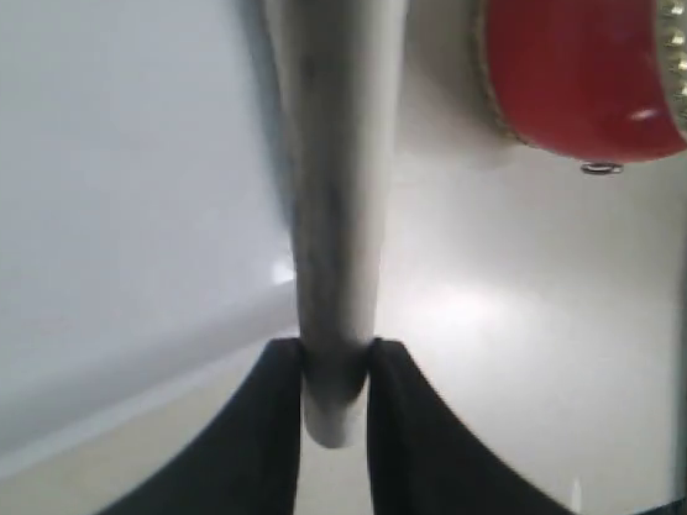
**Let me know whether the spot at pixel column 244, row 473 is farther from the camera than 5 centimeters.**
yes

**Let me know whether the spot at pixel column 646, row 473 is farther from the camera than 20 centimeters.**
yes

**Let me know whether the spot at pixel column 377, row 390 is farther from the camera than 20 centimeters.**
no

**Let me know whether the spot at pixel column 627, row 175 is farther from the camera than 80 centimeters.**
no

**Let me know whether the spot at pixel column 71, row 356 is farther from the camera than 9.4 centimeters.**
yes

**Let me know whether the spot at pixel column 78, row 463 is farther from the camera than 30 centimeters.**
no

